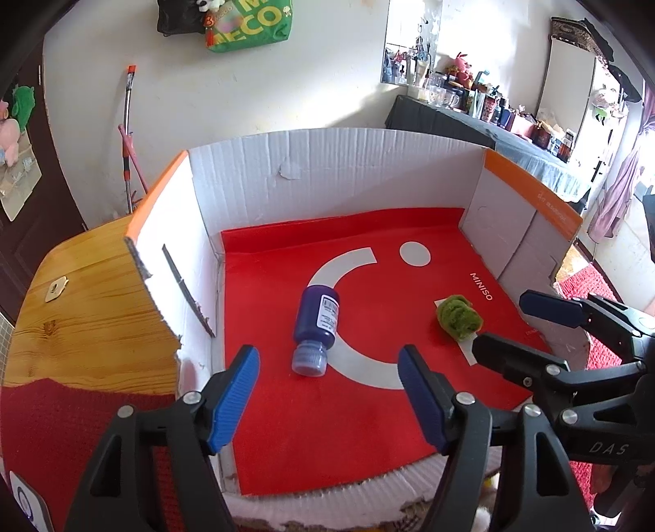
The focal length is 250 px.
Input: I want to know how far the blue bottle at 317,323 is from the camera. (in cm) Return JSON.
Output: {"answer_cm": 15.2}
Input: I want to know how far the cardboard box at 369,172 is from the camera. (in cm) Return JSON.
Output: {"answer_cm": 19.9}
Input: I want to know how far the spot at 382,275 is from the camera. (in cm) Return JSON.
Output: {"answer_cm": 21.3}
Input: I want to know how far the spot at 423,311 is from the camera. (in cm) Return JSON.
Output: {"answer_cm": 19.0}
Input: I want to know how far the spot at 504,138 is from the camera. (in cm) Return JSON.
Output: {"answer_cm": 63.5}
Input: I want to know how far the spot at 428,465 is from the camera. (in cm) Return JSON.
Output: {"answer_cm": 10.9}
